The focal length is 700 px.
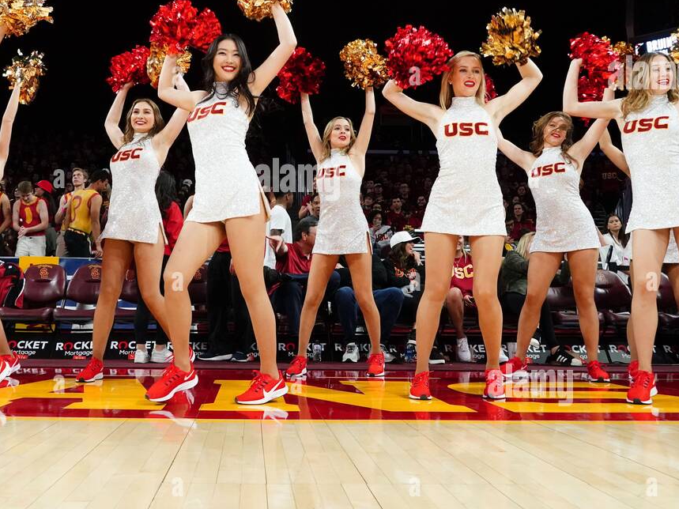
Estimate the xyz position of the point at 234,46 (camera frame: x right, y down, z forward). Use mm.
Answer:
(-595, -1178, 3852)

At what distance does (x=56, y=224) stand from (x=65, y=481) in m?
8.79

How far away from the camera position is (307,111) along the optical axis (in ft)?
17.4

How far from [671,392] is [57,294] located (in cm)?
557

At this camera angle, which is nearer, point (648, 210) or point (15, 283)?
point (648, 210)

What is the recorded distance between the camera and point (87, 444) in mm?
2578

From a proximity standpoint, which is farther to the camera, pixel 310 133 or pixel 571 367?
pixel 571 367

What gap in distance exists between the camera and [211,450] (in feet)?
8.28

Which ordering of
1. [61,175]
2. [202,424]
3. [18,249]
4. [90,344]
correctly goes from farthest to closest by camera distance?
[61,175], [18,249], [90,344], [202,424]

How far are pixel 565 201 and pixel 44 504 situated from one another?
4.08m

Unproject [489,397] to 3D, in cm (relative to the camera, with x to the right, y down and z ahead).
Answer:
(87, 83, 417)

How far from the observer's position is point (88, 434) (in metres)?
2.80

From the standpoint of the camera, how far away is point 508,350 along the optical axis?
7188mm

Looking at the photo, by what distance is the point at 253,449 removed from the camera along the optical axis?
101 inches

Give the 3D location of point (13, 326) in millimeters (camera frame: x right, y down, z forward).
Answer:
(-3319, 736, 6939)

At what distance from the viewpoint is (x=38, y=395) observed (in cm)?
404

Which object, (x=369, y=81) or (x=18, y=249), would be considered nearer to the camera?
(x=369, y=81)

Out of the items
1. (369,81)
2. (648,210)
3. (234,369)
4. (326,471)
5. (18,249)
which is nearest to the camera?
(326,471)

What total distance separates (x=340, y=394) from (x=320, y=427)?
1247 mm

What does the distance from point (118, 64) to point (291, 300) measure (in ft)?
9.53

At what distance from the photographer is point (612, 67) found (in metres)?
4.78

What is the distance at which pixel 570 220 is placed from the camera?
488 centimetres

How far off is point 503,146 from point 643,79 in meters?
1.13
